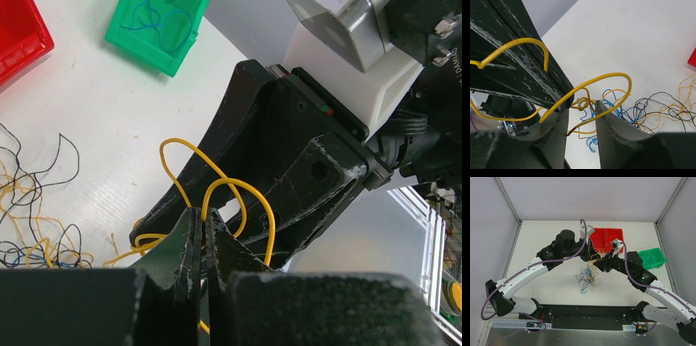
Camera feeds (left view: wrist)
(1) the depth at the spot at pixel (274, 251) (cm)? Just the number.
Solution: 17.7
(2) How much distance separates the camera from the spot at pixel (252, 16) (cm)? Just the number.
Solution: 63.7
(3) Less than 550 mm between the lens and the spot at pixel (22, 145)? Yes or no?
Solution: yes
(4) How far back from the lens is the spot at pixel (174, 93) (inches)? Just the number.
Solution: 20.6
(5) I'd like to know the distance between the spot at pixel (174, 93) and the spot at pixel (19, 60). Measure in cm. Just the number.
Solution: 22.7
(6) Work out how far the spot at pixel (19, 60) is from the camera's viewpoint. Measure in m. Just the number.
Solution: 0.369
